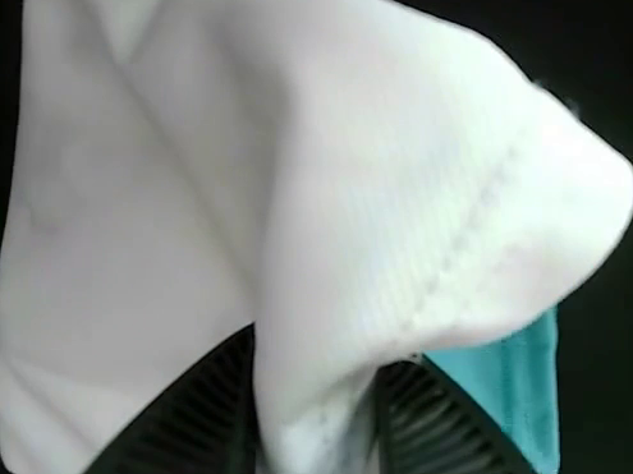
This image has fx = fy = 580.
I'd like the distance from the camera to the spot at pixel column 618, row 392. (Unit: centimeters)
25.1
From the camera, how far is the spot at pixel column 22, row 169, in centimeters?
20.8
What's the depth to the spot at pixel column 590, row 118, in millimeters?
269
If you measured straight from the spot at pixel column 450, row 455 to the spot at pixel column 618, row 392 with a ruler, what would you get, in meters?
0.200
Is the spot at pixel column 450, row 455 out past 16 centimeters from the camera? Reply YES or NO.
NO
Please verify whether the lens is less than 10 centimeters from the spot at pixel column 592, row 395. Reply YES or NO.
NO
